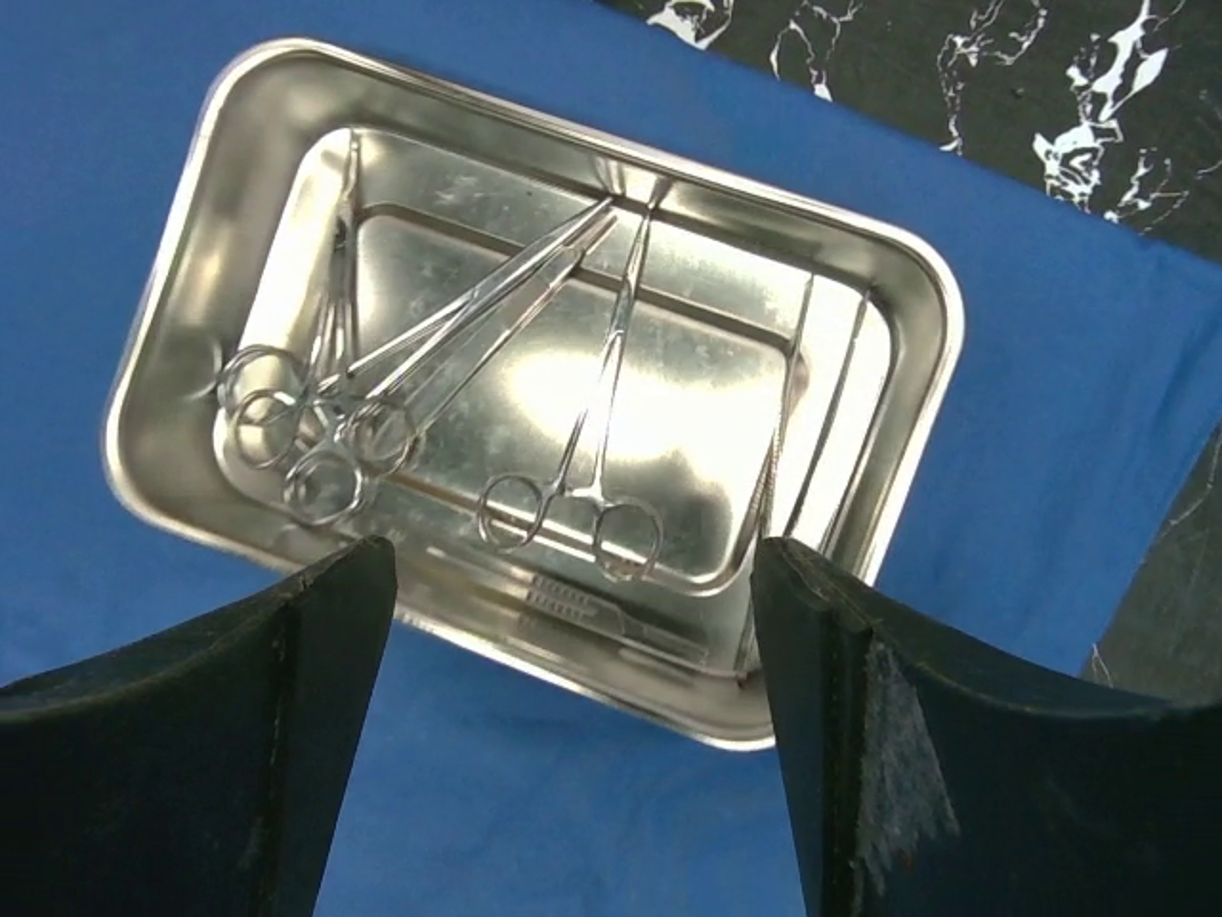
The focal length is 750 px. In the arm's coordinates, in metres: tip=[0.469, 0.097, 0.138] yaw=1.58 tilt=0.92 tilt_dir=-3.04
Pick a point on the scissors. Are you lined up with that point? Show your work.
Scissors: pixel (554, 488)
Going straight down, the gripper lands at: (619, 523)
Offset right in the image ≈ -0.023 m
Offset up in the image ≈ 0.012 m
Image right, in the arm's axes = (cos(yaw), sin(yaw)) = (cos(1.58), sin(1.58)) = (-0.009, 1.000)
Image up, in the arm's axes = (-sin(yaw), cos(yaw)) = (-1.000, -0.009)
Move = offset right · image right + offset up · image up = -0.023 · (-0.009, 1.000) + 0.012 · (-1.000, -0.009) = (-0.012, -0.023) m
Target = tip + move = (0.469, 0.097) + (-0.012, -0.023) = (0.457, 0.074) m
Distance to move = √((-0.012)² + (-0.023)²) = 0.026 m
Lined up (within 0.02 m)? 0.026 ≥ 0.02, so no
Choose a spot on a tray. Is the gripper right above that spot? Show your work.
Tray: pixel (795, 316)
Going straight down, the gripper lands at: (619, 523)
Offset right in the image ≈ 0.061 m
Offset up in the image ≈ 0.070 m
Image right, in the arm's axes = (cos(yaw), sin(yaw)) = (cos(1.58), sin(1.58)) = (-0.009, 1.000)
Image up, in the arm's axes = (-sin(yaw), cos(yaw)) = (-1.000, -0.009)
Move = offset right · image right + offset up · image up = 0.061 · (-0.009, 1.000) + 0.070 · (-1.000, -0.009) = (-0.071, 0.060) m
Target = tip + move = (0.469, 0.097) + (-0.071, 0.060) = (0.398, 0.157) m
Distance to move = √((-0.071)² + 0.060²) = 0.093 m
Lined up (within 0.02 m)? 0.093 ≥ 0.02, so no
